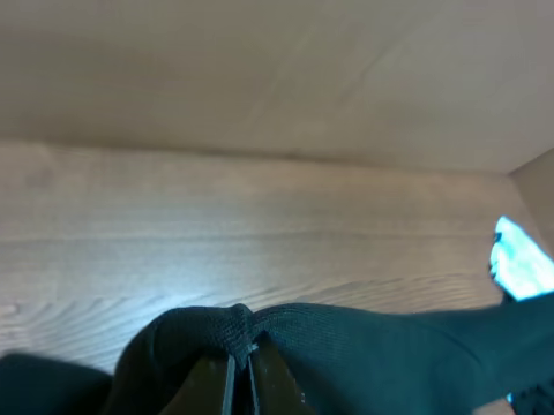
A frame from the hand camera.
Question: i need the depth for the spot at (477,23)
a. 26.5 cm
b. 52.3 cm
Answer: b

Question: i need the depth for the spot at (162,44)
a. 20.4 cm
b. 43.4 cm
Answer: b

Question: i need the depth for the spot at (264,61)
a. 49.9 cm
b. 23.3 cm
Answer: a

